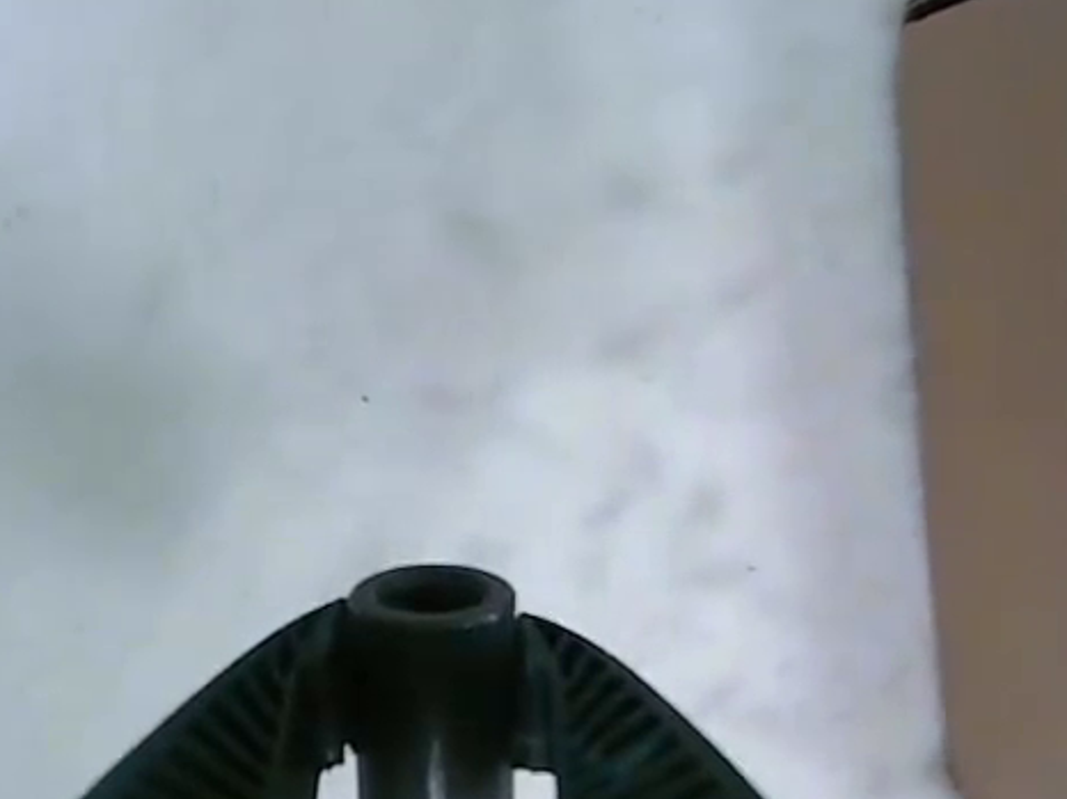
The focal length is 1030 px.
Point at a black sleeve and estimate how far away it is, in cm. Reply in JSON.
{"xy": [433, 752], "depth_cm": 12.1}
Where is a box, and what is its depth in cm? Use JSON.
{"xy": [1004, 408], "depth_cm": 16.2}
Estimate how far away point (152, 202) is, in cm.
15.7
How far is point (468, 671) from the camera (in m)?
0.12
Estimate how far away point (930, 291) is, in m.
0.17
